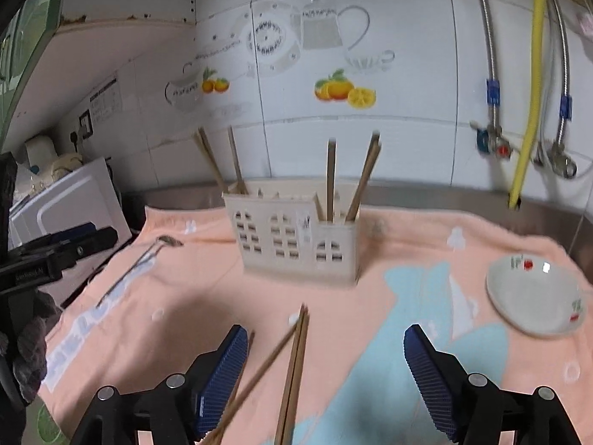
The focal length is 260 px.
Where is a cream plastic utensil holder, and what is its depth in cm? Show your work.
Position in the image: (283, 239)
Endpoints: (290, 180), (290, 278)
Size in pixels = 278 − 180 = 98 px
True size ≈ 14.8 cm
Depth = focal length × true size ÷ size in pixels = 260 × 14.8 ÷ 98 = 39.3 cm
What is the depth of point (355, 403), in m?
0.243
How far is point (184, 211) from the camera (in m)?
0.541
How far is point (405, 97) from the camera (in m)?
0.340
